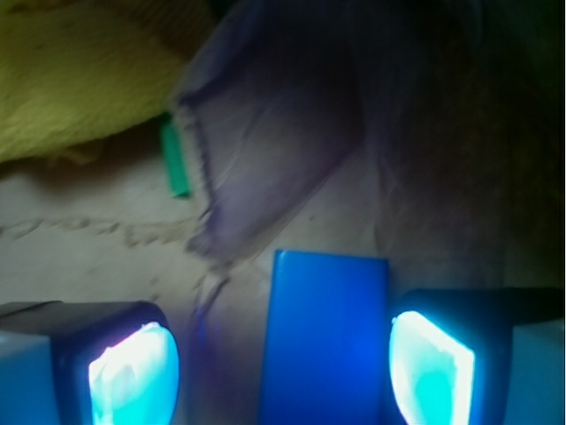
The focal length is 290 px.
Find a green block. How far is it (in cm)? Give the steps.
Location: (175, 160)
Opposite edges: (164, 115), (182, 197)
Size in the image = sqrt((182 - 164)**2 + (197 - 115)**2) = 84 px
True size ~ 2.5 cm
Depth = focal length * true size / size in the image = 290 * 2.5 / 84 = 8.6 cm
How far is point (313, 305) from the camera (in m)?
0.074
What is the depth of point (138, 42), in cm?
7.7
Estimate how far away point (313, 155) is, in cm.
8.8
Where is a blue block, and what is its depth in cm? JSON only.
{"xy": [324, 340], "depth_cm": 7.3}
